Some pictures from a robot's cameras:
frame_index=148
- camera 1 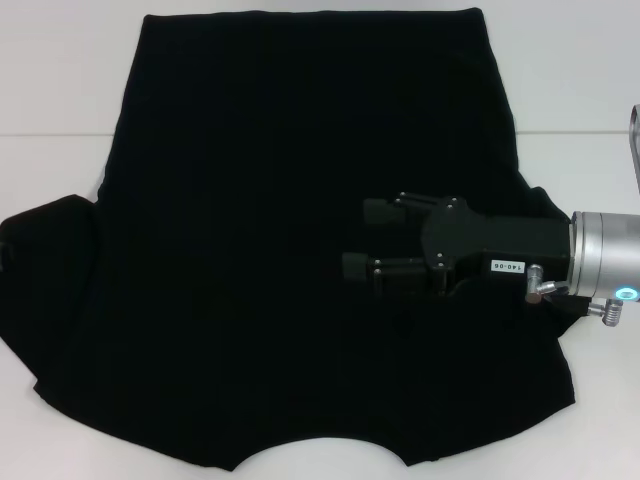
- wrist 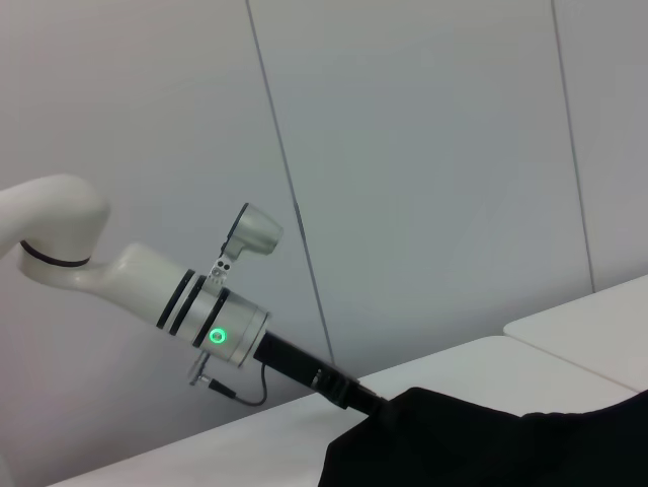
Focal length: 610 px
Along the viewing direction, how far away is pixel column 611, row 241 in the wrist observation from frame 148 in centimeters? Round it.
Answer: Approximately 87 cm
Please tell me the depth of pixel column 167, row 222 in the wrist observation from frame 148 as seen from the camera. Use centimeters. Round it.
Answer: Approximately 74 cm
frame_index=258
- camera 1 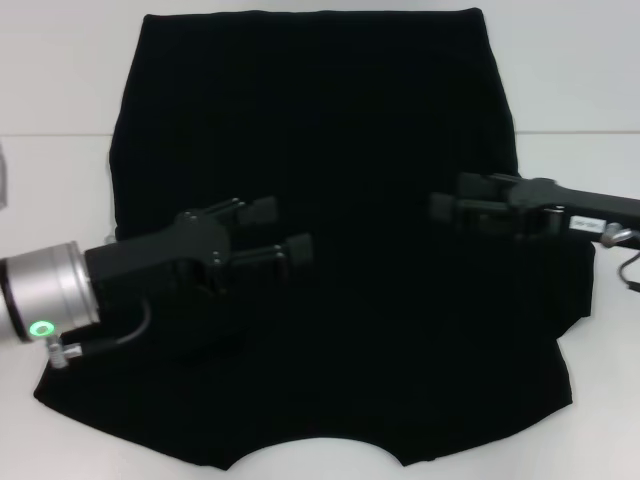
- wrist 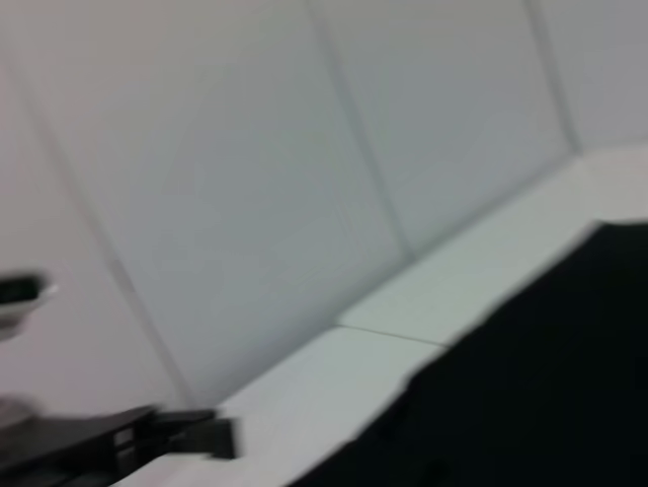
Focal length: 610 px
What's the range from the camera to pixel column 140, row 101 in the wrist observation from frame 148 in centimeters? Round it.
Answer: Approximately 70 cm
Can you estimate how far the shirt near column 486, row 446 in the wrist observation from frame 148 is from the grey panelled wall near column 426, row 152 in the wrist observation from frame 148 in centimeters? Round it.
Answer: Approximately 40 cm
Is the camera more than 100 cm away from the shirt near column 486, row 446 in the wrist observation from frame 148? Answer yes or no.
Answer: No
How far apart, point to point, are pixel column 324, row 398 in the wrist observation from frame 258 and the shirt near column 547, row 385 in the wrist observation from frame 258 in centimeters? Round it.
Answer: Approximately 25 cm
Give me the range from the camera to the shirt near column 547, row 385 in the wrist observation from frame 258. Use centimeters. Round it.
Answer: Approximately 50 cm
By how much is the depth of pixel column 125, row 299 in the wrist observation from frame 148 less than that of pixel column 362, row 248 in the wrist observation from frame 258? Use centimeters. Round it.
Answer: 44 cm
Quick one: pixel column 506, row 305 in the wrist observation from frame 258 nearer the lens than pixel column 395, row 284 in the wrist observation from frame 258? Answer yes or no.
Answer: Yes
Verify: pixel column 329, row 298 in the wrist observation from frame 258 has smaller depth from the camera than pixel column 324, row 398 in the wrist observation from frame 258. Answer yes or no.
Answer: No
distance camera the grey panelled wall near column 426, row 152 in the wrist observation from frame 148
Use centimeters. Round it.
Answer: Approximately 79 cm
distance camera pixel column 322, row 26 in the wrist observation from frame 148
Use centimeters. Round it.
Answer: Approximately 73 cm
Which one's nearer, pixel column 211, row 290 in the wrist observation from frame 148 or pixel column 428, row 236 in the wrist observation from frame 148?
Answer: Pixel column 211, row 290 in the wrist observation from frame 148
